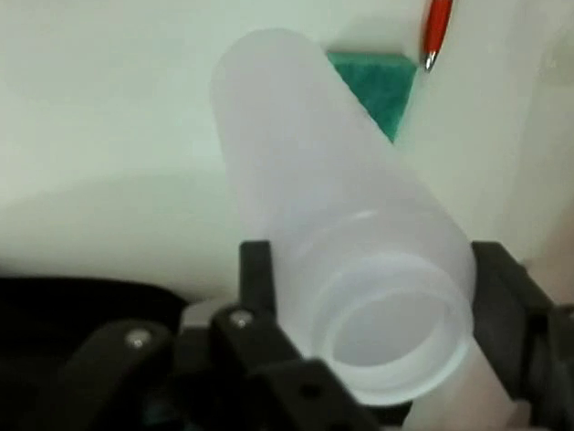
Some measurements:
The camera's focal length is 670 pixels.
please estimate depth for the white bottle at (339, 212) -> ~16.0 centimetres
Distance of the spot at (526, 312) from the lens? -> ~13.6 centimetres
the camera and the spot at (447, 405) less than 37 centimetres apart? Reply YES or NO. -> NO
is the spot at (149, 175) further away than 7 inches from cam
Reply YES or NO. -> YES
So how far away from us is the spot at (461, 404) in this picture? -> ~66.7 centimetres
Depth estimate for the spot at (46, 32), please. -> ~37.1 centimetres
